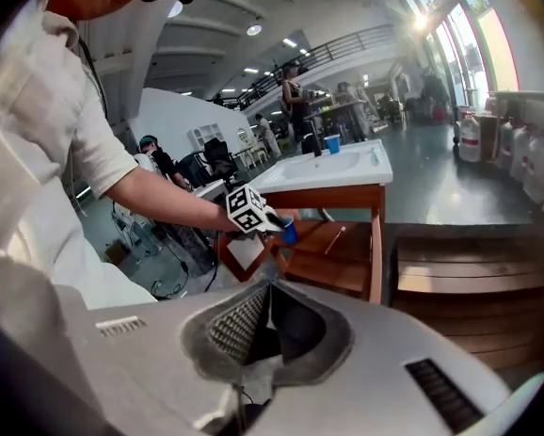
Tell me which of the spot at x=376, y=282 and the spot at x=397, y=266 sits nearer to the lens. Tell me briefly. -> Closer: the spot at x=376, y=282
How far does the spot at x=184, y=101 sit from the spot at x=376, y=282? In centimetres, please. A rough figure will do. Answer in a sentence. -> That's roughly 503 cm.
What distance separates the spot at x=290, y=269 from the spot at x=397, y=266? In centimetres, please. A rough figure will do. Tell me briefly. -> About 66 cm, straight-line.
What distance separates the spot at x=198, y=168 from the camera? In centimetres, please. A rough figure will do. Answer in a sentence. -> It's about 244 cm away.
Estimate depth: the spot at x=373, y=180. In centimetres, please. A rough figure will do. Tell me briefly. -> 31 cm from the camera.
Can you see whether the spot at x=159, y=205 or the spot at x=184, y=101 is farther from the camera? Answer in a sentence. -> My answer is the spot at x=184, y=101.
